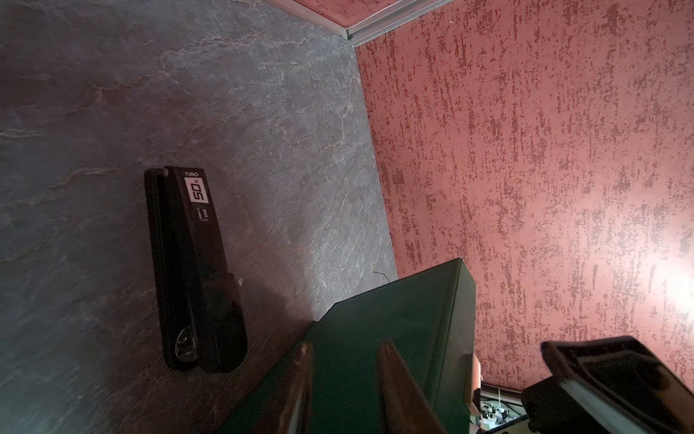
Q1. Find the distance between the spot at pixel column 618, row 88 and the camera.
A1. 441mm from the camera.

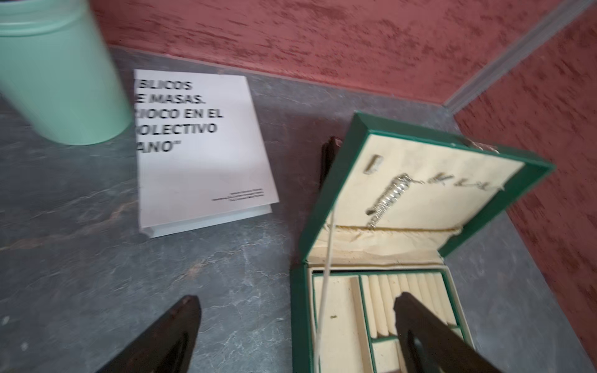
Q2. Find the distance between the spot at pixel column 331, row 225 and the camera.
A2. 198mm from the camera.

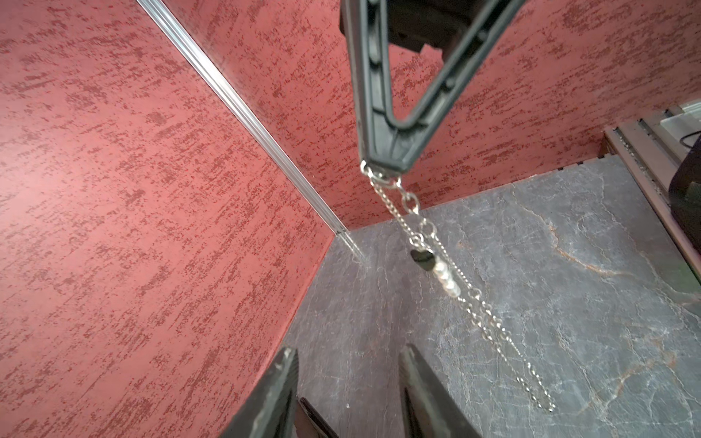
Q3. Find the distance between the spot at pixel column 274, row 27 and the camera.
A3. 571mm from the camera.

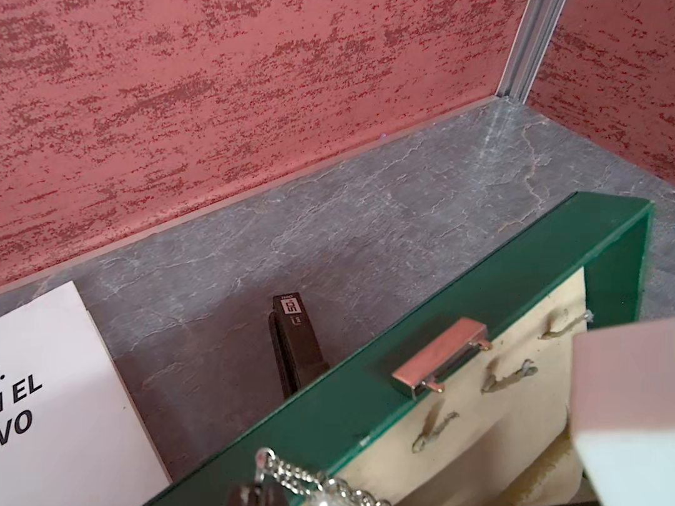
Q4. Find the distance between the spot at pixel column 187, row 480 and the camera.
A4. 115mm from the camera.

